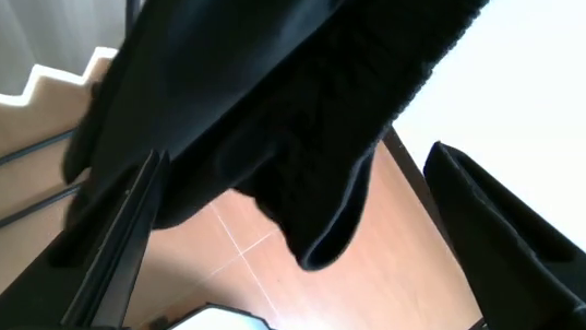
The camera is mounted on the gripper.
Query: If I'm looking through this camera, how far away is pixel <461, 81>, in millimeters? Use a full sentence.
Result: In camera coordinates, pixel <461, 81> has a depth of 1292 millimetres.
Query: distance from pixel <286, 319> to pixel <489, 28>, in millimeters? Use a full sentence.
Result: A straight line from pixel <286, 319> to pixel <489, 28> would be 1139 millimetres long.
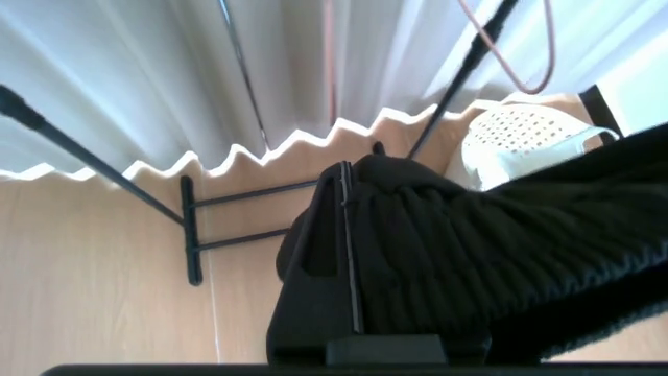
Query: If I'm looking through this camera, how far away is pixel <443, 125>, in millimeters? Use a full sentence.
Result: In camera coordinates, pixel <443, 125> has a depth of 1460 millimetres.
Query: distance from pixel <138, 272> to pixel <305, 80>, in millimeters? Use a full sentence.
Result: A straight line from pixel <138, 272> to pixel <305, 80> would be 881 millimetres long.
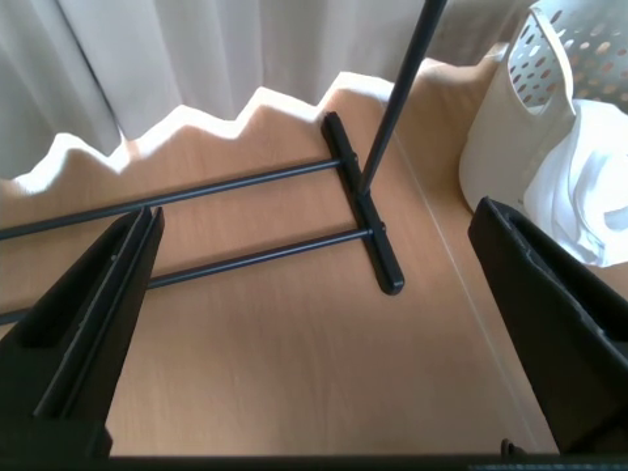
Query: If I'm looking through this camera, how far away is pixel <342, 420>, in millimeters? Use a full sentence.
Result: In camera coordinates, pixel <342, 420> has a depth of 704 millimetres.
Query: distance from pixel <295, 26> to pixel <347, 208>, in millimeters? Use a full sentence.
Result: A straight line from pixel <295, 26> to pixel <347, 208> would be 362 millimetres long.
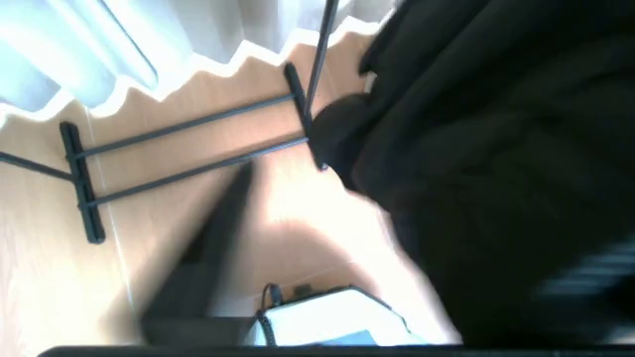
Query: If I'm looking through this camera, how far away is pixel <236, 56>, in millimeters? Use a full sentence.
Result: In camera coordinates, pixel <236, 56> has a depth of 1151 millimetres.
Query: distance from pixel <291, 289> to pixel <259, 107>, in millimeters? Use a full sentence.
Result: A straight line from pixel <291, 289> to pixel <259, 107> would be 631 millimetres long.
